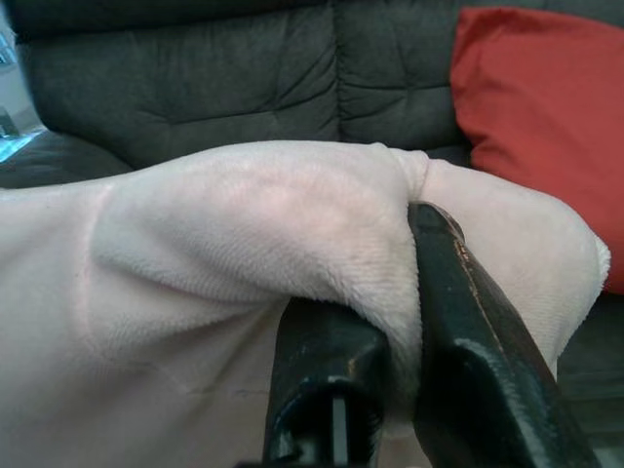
dist the point at (195, 186) to the point at (151, 144) (centimetres)	86.1
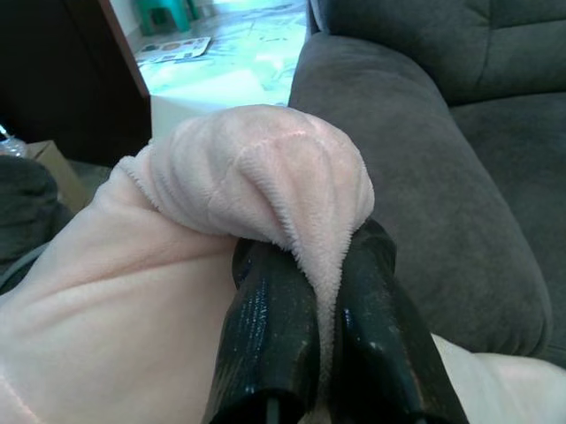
dist the point at (81, 42) to the point at (319, 370) (centimetres)	127.7
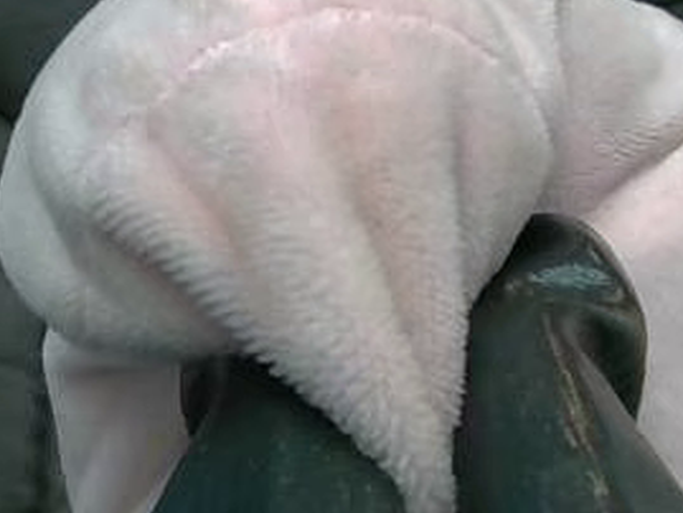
dist the point at (272, 194) to the point at (206, 123) (centimetres)	0.7
